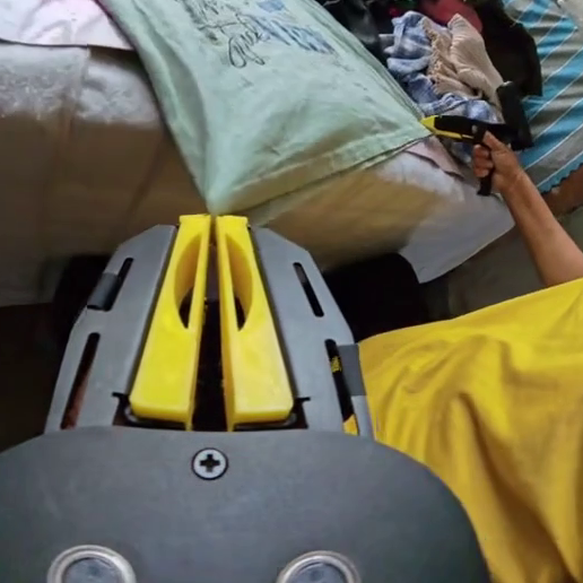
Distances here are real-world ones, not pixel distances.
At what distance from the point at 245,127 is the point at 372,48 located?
24.86 inches

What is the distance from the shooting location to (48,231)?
0.287 meters

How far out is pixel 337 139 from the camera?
35.2 cm

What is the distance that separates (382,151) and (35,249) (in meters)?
0.492

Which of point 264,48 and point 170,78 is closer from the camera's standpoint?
point 170,78

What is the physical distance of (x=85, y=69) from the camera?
0.547 feet

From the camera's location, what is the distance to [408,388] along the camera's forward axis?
1.389 feet

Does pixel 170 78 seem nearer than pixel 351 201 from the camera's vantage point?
Yes

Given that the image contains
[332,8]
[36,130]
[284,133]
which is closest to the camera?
[36,130]

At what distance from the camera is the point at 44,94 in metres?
0.148

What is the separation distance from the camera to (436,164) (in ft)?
1.939

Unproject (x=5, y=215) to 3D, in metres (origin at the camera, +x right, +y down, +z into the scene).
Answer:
(-0.288, -0.066, 0.227)

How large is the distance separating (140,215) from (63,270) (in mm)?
191

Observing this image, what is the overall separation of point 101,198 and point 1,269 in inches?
9.36

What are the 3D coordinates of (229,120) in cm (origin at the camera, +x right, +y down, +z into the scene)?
(-5.0, -15.4, 25.7)

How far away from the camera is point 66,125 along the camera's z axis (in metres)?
0.171

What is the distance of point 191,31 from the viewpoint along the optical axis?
0.842 feet

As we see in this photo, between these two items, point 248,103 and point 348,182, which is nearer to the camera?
point 248,103

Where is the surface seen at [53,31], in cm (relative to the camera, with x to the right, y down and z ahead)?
(-18.6, -21.2, 14.9)

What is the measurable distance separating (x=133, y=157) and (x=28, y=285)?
0.362 meters

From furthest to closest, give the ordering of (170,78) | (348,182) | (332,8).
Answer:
(332,8), (348,182), (170,78)

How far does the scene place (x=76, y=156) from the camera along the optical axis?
0.666 feet

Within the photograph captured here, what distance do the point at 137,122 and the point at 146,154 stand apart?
0.121 ft
